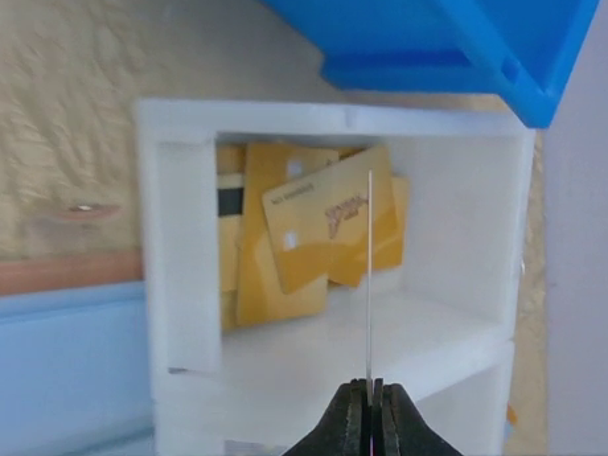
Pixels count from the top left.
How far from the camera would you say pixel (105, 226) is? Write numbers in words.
twenty-five centimetres
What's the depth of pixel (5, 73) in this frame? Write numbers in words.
twenty-two centimetres
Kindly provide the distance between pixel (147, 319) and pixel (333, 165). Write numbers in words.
twelve centimetres
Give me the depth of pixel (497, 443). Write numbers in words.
thirty-one centimetres
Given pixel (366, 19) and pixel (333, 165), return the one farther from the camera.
pixel (333, 165)
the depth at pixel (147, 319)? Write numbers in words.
twenty-three centimetres
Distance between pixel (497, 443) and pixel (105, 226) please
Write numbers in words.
twenty-four centimetres
